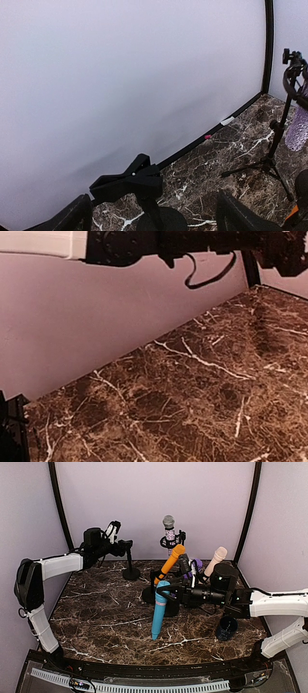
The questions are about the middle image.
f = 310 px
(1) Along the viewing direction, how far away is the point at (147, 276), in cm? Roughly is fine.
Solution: I'd estimate 75 centimetres.
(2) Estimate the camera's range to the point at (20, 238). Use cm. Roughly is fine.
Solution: Depth: 30 centimetres.
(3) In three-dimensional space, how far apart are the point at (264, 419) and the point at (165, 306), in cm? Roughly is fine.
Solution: Looks like 43 centimetres.
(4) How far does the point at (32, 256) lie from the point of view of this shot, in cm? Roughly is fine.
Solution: The camera is 61 centimetres from the point at (32, 256).
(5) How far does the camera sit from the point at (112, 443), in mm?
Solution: I'd say 503 millimetres.
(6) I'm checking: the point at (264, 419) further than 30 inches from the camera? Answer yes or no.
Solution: no
